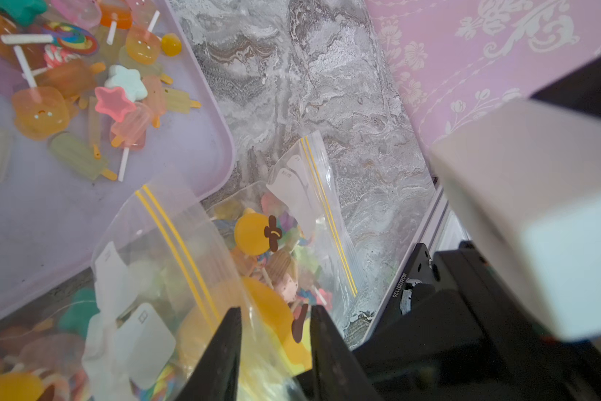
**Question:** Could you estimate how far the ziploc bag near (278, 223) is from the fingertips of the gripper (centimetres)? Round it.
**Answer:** The fingertips are 9 centimetres from the ziploc bag near (278, 223).

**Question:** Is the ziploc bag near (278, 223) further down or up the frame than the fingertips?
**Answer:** The ziploc bag near (278, 223) is further up in the frame.

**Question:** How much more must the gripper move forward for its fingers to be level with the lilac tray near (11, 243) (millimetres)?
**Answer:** Looks like 33 millimetres.

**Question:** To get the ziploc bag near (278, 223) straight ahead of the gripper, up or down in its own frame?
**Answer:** In the gripper frame, the vertical direction toward the ziploc bag near (278, 223) is down.

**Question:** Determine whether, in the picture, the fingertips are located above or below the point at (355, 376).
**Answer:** The fingertips appear above the point at (355, 376) in the picture.

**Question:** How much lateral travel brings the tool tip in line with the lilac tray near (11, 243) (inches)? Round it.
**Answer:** Just about 5 inches left.

